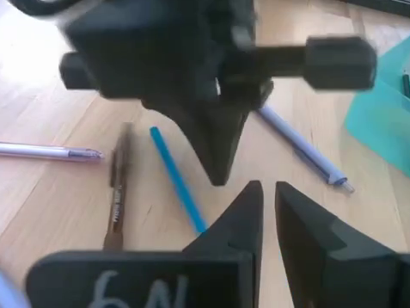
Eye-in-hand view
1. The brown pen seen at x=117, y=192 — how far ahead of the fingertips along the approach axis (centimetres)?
8 cm ahead.
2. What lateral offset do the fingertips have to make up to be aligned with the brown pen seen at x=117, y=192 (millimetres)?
97 mm left, approximately.
